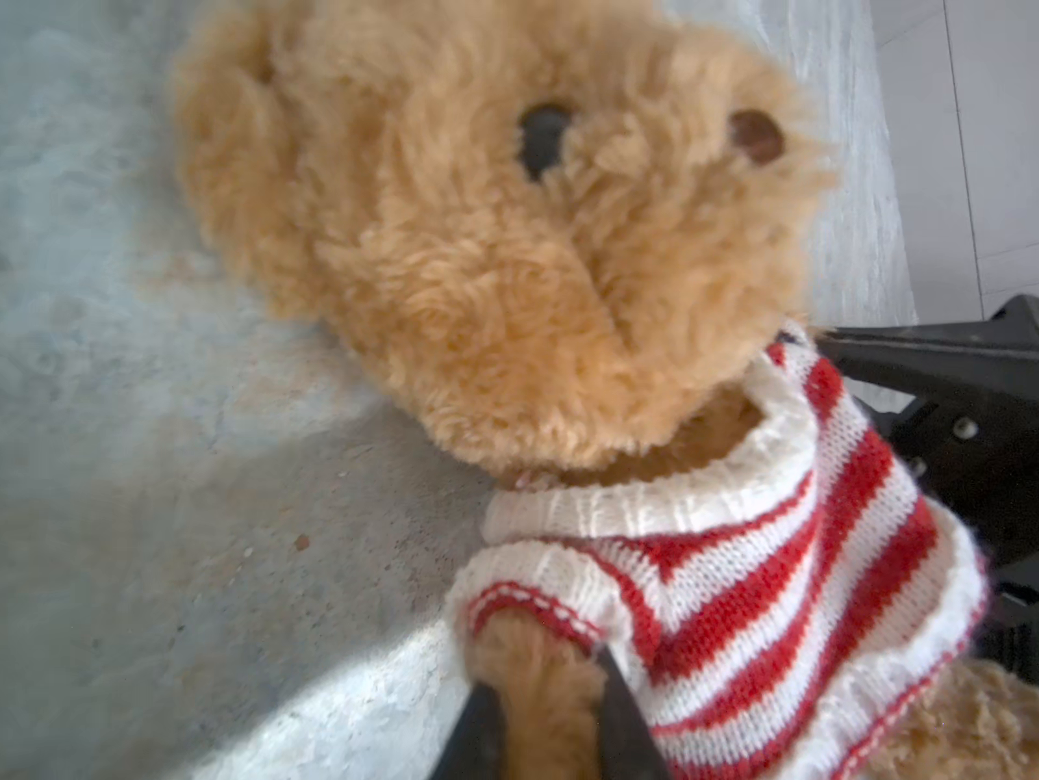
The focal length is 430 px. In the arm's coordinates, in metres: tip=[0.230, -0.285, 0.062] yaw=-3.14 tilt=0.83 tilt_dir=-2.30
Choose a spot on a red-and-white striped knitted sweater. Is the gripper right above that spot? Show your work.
Red-and-white striped knitted sweater: pixel (788, 574)
Going straight down, the gripper lands at: (438, 605)
Offset right in the image ~ 0.043 m
Offset up in the image ~ 0.018 m
Image right, in the arm's axes = (cos(yaw), sin(yaw)) = (cos(-3.14), sin(-3.14)) = (-1.000, -0.002)
Image up, in the arm's axes = (-sin(yaw), cos(yaw)) = (0.002, -1.000)
Move = offset right * image right + offset up * image up = 0.043 * (-1.000, -0.002) + 0.018 * (0.002, -1.000) = (-0.043, -0.018) m
Target = tip + move = (0.230, -0.285) + (-0.043, -0.018) = (0.187, -0.303) m
Distance to move = sqrt((-0.043)**2 + (-0.018)**2) = 0.047 m
Lined up (within 0.02 m)? 0.047 >= 0.02, so no
